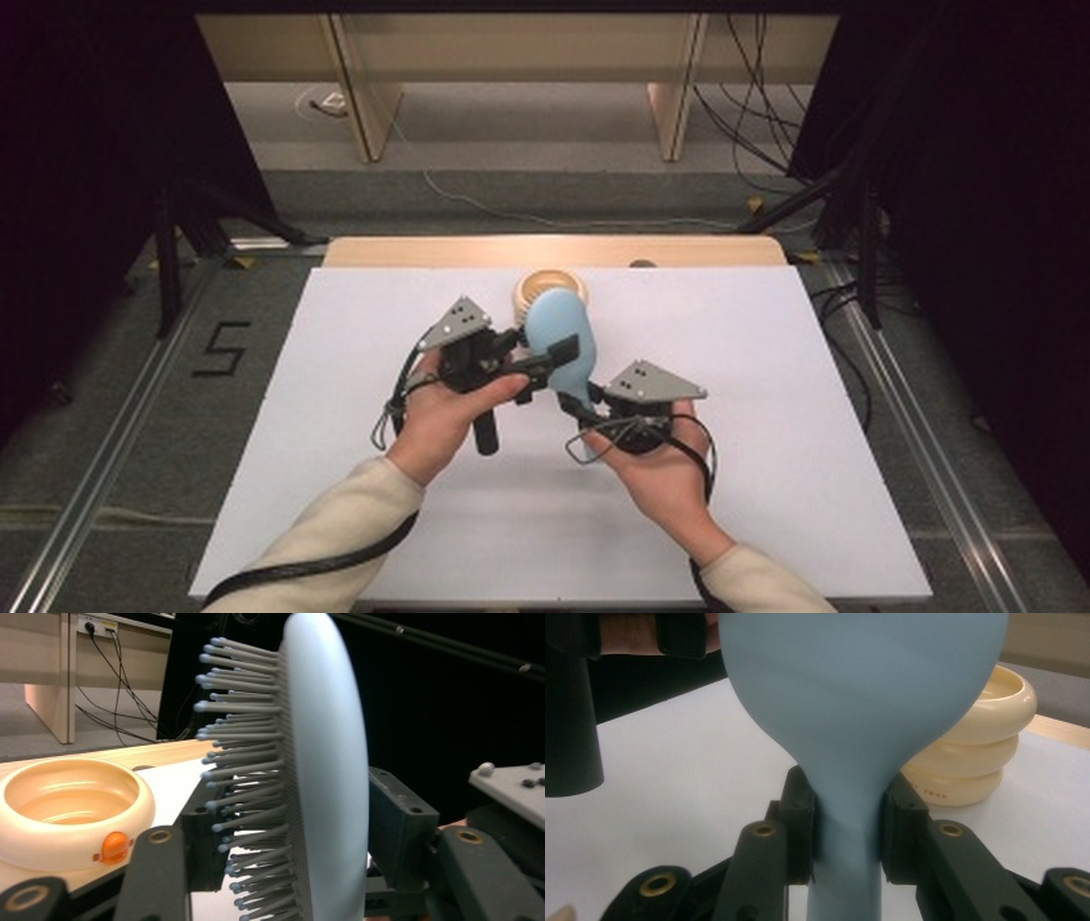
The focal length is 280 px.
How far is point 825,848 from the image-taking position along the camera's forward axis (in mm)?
79

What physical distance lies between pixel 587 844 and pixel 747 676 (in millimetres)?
252

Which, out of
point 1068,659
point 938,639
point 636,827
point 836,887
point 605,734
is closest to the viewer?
point 938,639

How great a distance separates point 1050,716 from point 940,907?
2.030 metres

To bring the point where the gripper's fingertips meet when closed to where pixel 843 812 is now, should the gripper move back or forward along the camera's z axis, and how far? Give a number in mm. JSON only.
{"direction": "back", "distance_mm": 34}

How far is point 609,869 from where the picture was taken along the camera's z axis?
211mm

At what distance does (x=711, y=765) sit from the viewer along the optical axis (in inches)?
11.87

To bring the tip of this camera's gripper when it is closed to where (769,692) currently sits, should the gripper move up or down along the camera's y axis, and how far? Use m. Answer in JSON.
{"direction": "up", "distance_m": 0.024}

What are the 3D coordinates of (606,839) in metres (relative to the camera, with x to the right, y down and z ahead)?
(-0.176, 0.061, 0.232)

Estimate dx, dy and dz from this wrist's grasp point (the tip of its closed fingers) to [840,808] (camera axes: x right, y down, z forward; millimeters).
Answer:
(-2, 5, -34)

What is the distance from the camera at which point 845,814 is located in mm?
78

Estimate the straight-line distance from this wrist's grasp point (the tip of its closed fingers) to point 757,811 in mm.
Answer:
155

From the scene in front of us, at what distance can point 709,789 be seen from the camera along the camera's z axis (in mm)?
273

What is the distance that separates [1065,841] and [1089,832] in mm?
25

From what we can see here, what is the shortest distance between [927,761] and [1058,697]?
7.091ft

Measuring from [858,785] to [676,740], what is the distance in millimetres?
322

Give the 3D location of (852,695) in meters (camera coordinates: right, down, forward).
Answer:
(0.008, -0.016, 0.061)

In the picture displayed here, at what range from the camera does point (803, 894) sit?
0.629ft

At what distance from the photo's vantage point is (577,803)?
0.265 metres

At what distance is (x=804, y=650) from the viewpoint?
0.059 m

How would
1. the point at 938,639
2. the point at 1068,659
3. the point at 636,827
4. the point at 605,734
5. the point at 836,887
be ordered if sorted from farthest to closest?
1. the point at 1068,659
2. the point at 605,734
3. the point at 636,827
4. the point at 836,887
5. the point at 938,639

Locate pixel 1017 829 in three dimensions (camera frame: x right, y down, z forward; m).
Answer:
(0.162, 0.051, 0.224)

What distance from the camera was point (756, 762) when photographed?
0.994 feet

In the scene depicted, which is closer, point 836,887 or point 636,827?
point 836,887

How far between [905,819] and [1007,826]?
0.683ft

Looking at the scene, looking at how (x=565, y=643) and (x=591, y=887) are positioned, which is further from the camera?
(x=591, y=887)

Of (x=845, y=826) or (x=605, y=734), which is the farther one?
(x=605, y=734)
